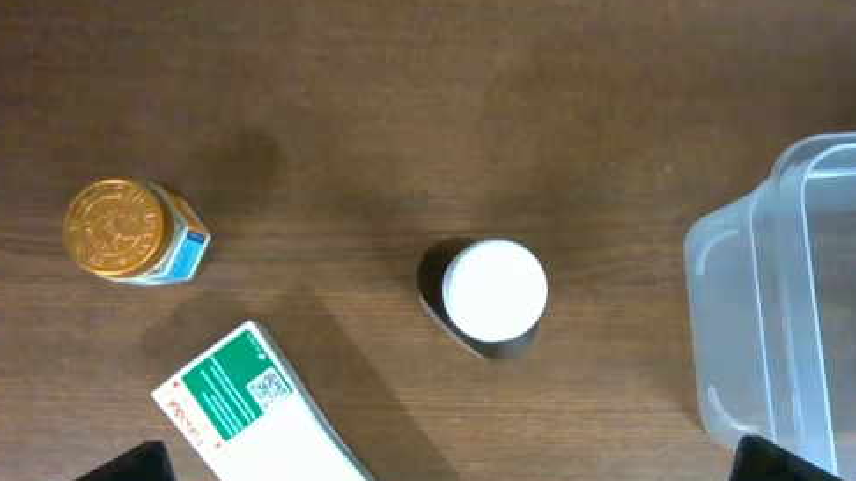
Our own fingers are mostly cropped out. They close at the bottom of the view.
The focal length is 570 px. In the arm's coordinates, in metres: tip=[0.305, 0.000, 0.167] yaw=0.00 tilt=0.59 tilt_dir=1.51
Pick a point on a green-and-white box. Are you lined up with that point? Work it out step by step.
Green-and-white box: pixel (284, 462)
Spot straight below the gripper: (439, 389)
Error right in the image ~ -0.064 m
Error up in the image ~ -0.028 m
Image right, in the arm's axes = (cos(yaw), sin(yaw)) = (cos(0.00), sin(0.00)) = (1.000, 0.000)
Image up, in the arm's axes = (-sin(yaw), cos(yaw)) = (0.000, 1.000)
Move = error right * image right + error up * image up = -0.064 * (1.000, 0.000) + (-0.028) * (0.000, 1.000) = (-0.064, -0.028) m
Target = tip + move = (0.305, 0.000) + (-0.064, -0.028) = (0.241, -0.028) m
Distance to move = sqrt((-0.064)**2 + (-0.028)**2) = 0.070 m
Lined up (within 0.02 m)? 0.070 >= 0.02, so no
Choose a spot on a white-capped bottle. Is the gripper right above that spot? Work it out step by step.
White-capped bottle: pixel (494, 291)
Spot straight below the gripper: (439, 389)
Error right in the image ~ 0.013 m
Error up in the image ~ 0.036 m
Image right, in the arm's axes = (cos(yaw), sin(yaw)) = (cos(0.00), sin(0.00)) = (1.000, 0.000)
Image up, in the arm's axes = (-sin(yaw), cos(yaw)) = (0.000, 1.000)
Move = error right * image right + error up * image up = 0.013 * (1.000, 0.000) + 0.036 * (0.000, 1.000) = (0.013, 0.036) m
Target = tip + move = (0.305, 0.000) + (0.013, 0.036) = (0.318, 0.036) m
Distance to move = sqrt(0.013**2 + 0.036**2) = 0.038 m
Lined up (within 0.02 m)? 0.038 >= 0.02, so no
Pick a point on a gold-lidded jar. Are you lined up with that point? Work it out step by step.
Gold-lidded jar: pixel (124, 229)
Spot straight below the gripper: (439, 389)
Error right in the image ~ -0.124 m
Error up in the image ~ 0.063 m
Image right, in the arm's axes = (cos(yaw), sin(yaw)) = (cos(0.00), sin(0.00)) = (1.000, 0.000)
Image up, in the arm's axes = (-sin(yaw), cos(yaw)) = (0.000, 1.000)
Move = error right * image right + error up * image up = -0.124 * (1.000, 0.000) + 0.063 * (0.000, 1.000) = (-0.124, 0.063) m
Target = tip + move = (0.305, 0.000) + (-0.124, 0.063) = (0.181, 0.063) m
Distance to move = sqrt((-0.124)**2 + 0.063**2) = 0.139 m
Lined up (within 0.02 m)? 0.139 >= 0.02, so no
